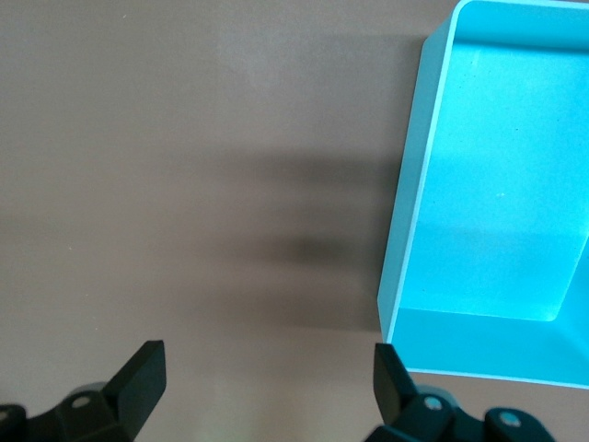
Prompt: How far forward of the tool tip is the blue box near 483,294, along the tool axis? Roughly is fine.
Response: Still 0.25 meters.

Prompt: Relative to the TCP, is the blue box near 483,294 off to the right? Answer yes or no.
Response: Yes

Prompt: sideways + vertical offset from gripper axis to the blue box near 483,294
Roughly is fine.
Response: Go 0.24 meters right and 0.06 meters down.

